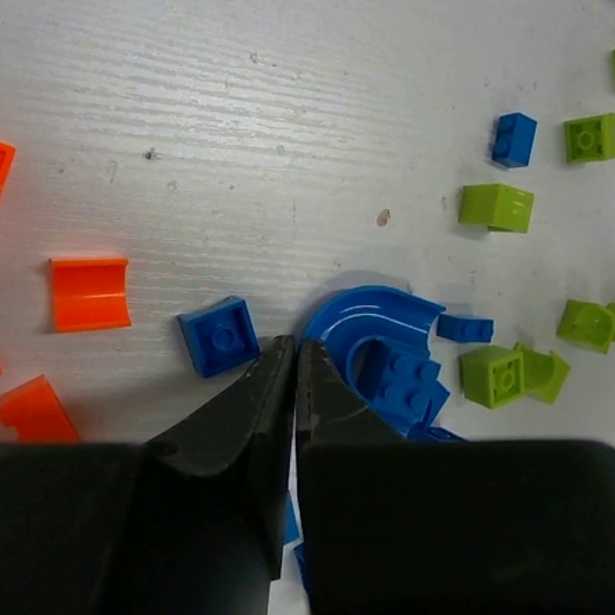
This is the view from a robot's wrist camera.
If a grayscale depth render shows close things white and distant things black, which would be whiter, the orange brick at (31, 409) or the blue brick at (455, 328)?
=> the orange brick
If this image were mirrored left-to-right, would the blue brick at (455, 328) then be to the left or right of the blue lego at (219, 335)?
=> left
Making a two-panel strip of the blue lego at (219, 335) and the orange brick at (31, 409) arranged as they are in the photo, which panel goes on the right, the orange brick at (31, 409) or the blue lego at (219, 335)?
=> the blue lego
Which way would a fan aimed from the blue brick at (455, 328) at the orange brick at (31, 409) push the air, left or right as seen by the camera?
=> left
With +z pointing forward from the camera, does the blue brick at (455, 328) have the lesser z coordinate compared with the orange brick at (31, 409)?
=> no
